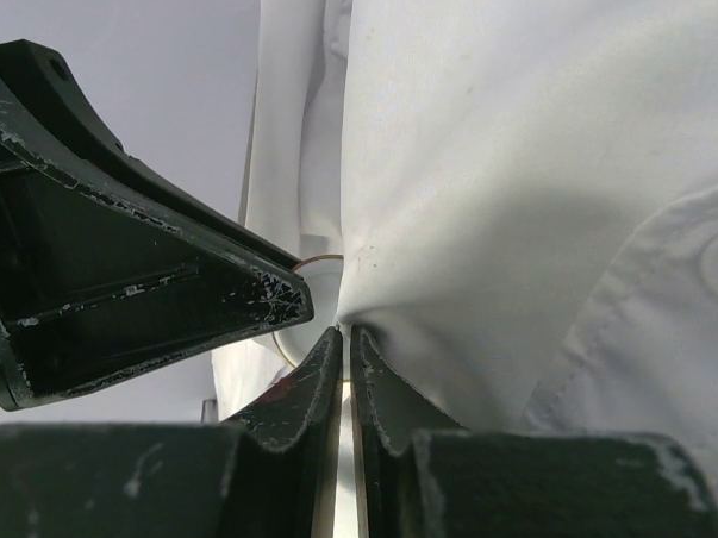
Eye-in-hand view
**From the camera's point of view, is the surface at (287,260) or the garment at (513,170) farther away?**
The surface at (287,260).

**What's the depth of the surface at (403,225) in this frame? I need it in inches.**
4.6 in.

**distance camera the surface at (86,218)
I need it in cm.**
12.7 cm.

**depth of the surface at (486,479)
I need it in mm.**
32 mm.

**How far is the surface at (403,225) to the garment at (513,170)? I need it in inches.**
1.4 in.

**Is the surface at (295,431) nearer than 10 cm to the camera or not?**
Yes.

